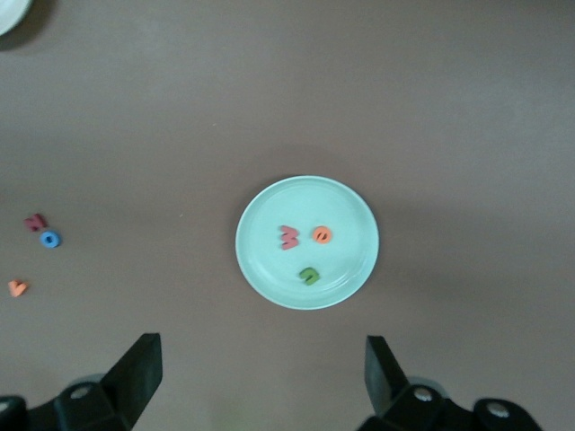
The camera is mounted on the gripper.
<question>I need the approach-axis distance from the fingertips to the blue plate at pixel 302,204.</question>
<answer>13.0 in</answer>
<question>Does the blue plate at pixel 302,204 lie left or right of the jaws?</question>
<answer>right</answer>
